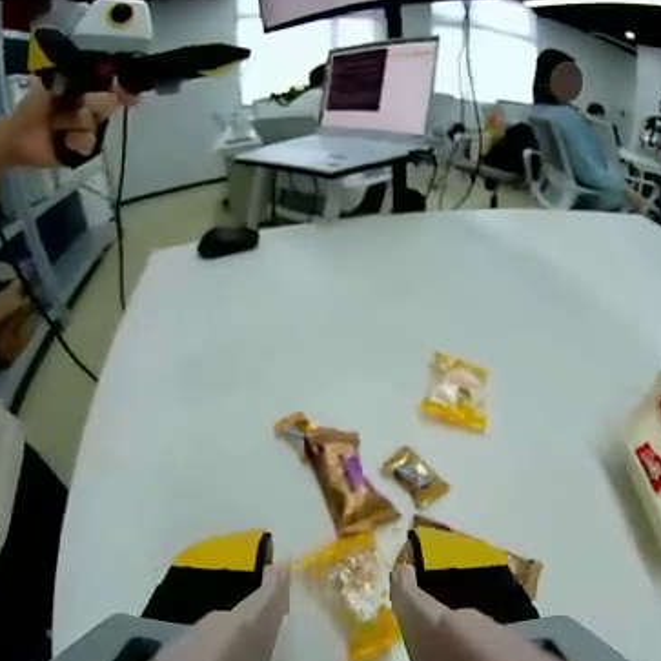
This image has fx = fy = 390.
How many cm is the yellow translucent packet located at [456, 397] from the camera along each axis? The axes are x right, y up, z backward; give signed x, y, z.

(8.9, -3.5, -28.5)

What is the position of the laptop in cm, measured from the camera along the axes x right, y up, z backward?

(8.6, 57.6, -68.1)

